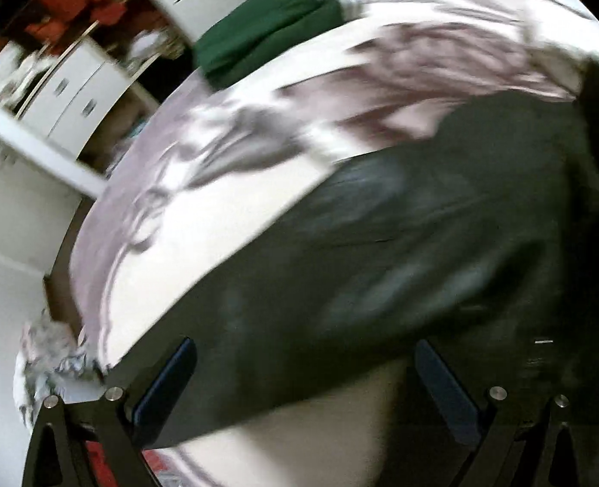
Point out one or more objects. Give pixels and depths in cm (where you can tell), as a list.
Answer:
- patterned white bed [218, 191]: 28.7 cm
- large black fabric garment [389, 243]

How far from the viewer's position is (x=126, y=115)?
0.962 metres

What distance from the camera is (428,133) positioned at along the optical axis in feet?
0.679

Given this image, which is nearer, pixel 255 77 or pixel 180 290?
pixel 180 290

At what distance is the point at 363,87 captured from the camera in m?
0.261

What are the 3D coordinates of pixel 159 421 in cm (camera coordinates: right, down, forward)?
(-4.9, 6.1, 6.6)

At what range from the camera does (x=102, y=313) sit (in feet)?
1.068

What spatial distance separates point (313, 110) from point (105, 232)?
437 mm

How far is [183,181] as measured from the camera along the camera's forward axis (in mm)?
335

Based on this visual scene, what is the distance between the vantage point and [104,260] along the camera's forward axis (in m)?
0.374

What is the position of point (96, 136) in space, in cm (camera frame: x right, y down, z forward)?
(-98.0, -53.6, 90.1)

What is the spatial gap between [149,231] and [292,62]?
0.340 m

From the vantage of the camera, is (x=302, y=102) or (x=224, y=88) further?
(x=224, y=88)

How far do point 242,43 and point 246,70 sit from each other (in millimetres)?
59

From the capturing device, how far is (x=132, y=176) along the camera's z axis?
438 mm

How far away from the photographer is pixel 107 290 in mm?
338

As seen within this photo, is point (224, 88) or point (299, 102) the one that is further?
point (224, 88)

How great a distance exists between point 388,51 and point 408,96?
11.6 centimetres
